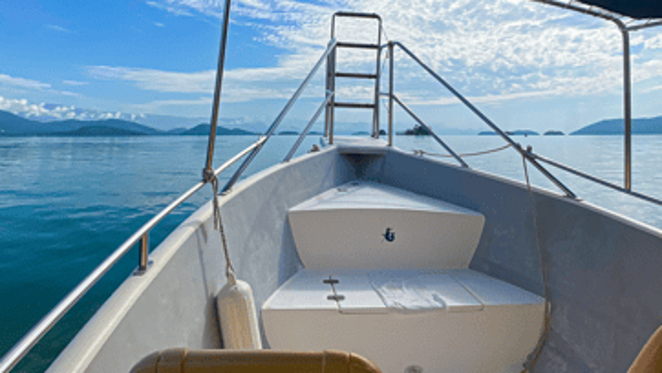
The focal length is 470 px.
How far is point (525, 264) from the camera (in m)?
2.191
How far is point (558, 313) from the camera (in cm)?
199.6
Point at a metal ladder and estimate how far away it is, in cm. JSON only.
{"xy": [353, 75], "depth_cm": 430.9}
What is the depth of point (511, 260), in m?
2.256
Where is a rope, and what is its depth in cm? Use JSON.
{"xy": [220, 223], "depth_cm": 167.1}
